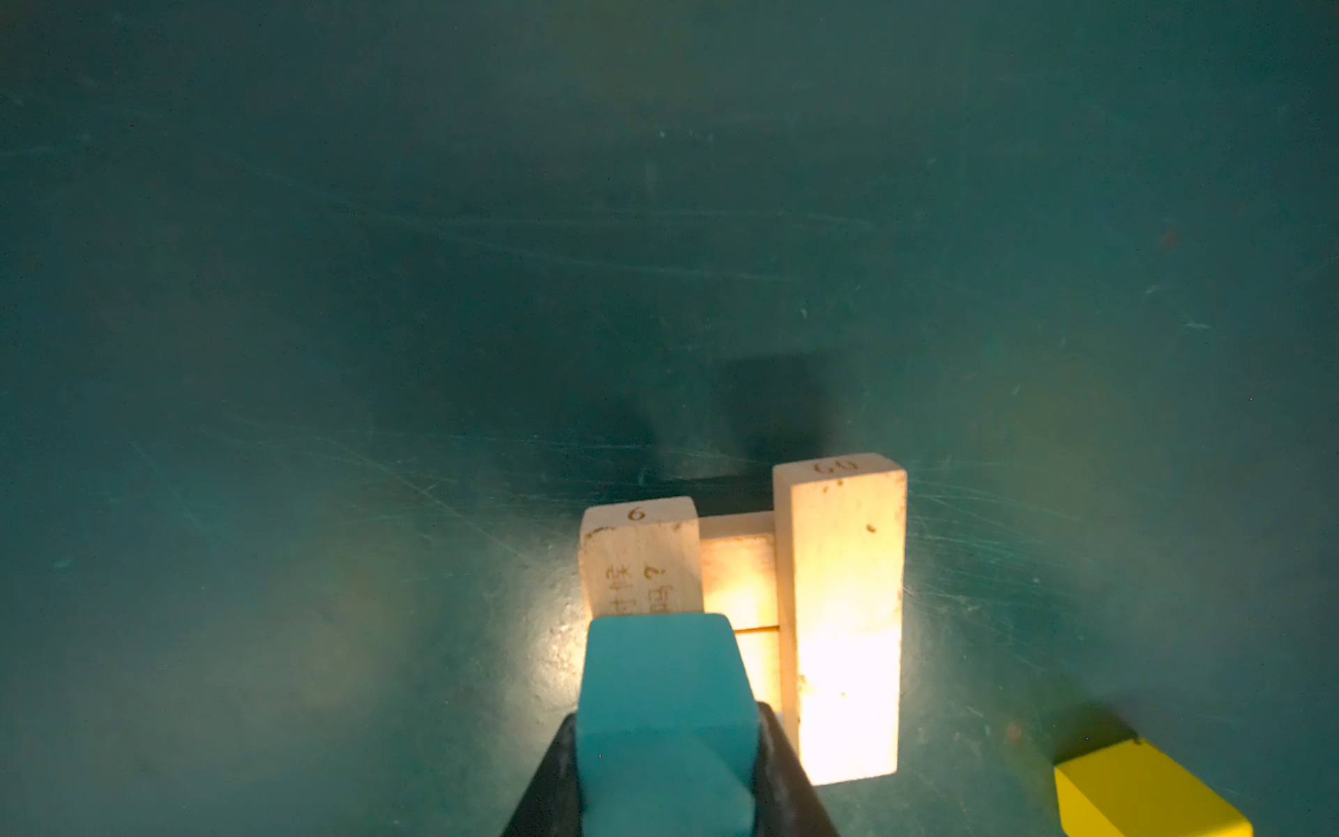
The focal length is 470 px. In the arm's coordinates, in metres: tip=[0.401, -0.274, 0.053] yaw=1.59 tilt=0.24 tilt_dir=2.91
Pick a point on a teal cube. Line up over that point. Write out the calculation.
Teal cube: pixel (663, 697)
Where the gripper would land: (655, 733)
Offset right in the image ~ 0.000 m
Offset up in the image ~ 0.017 m
Image right, in the arm's axes = (cos(yaw), sin(yaw)) = (cos(1.59), sin(1.59)) = (-0.019, 1.000)
Image up, in the arm's axes = (-sin(yaw), cos(yaw)) = (-1.000, -0.019)
Move = offset right * image right + offset up * image up = 0.000 * (-0.019, 1.000) + 0.017 * (-1.000, -0.019) = (-0.017, 0.000) m
Goal = tip + move = (0.401, -0.274) + (-0.017, 0.000) = (0.384, -0.274) m
Length of the move = sqrt((-0.017)**2 + 0.000**2) = 0.017 m
Lined up to begin with (within 0.02 m)? 0.017 < 0.02, so yes
